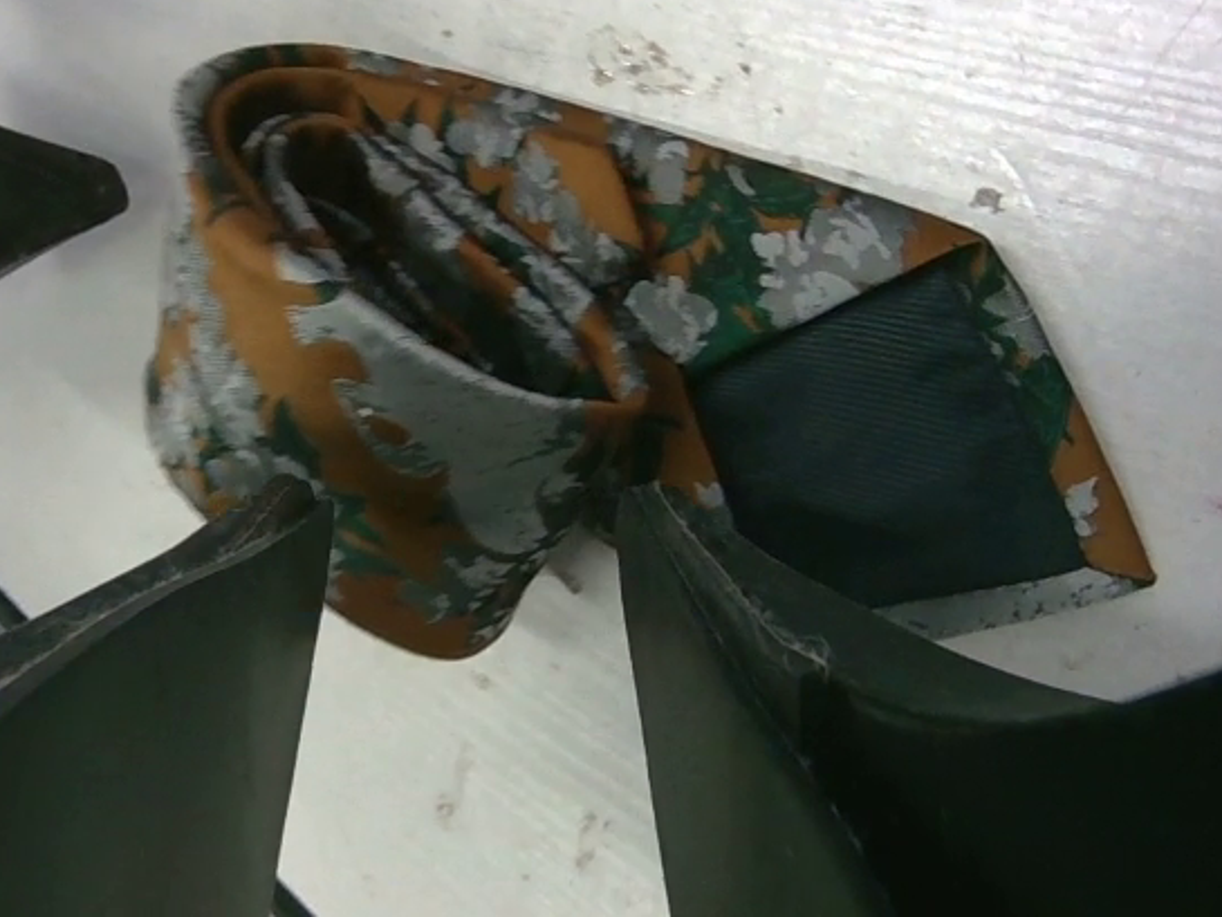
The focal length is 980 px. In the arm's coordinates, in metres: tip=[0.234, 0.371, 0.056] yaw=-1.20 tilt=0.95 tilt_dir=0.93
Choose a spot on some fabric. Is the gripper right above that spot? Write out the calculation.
Fabric: pixel (471, 261)
Spot straight below the gripper: (481, 492)
Error right in the image ~ -0.018 m
Error up in the image ~ 0.036 m
Image right, in the arm's axes = (cos(yaw), sin(yaw)) = (cos(-1.20), sin(-1.20)) = (0.362, -0.932)
Image up, in the arm's axes = (-sin(yaw), cos(yaw)) = (0.932, 0.362)
Move = error right * image right + error up * image up = -0.018 * (0.362, -0.932) + 0.036 * (0.932, 0.362) = (0.027, 0.030) m
Goal = tip + move = (0.234, 0.371) + (0.027, 0.030) = (0.261, 0.401) m
Distance to move = sqrt(0.027**2 + 0.030**2) = 0.040 m
Lined up (within 0.02 m)? 0.040 >= 0.02, so no
